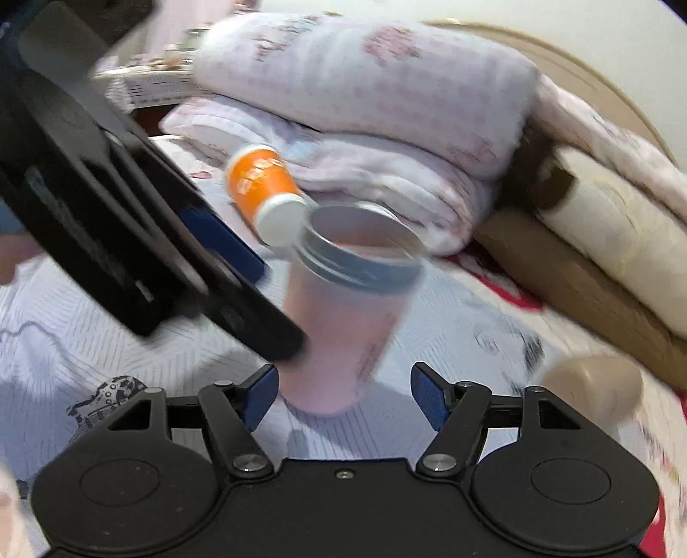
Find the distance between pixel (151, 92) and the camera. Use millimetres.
That's 852 mm.
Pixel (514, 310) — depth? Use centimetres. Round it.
41 cm from the camera.
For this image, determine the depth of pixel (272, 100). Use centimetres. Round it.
45 cm, roughly.
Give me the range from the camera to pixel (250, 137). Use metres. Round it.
Estimated at 0.48 m.
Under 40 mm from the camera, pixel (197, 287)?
no
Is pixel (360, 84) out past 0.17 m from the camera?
yes
